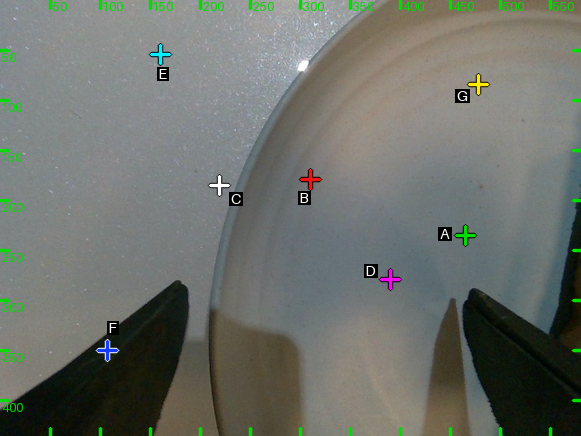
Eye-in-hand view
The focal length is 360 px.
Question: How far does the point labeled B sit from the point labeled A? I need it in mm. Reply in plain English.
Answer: About 49 millimeters.

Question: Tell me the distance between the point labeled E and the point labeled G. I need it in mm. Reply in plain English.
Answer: roughly 95 millimeters

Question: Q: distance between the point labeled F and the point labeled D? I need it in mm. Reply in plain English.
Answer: It comes to 74 millimeters.

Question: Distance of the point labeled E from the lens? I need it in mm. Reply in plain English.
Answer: 108 millimeters from the camera.

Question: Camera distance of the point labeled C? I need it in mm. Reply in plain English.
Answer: I'd say 108 millimeters.

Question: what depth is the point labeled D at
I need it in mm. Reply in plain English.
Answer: Looks like 105 millimeters.

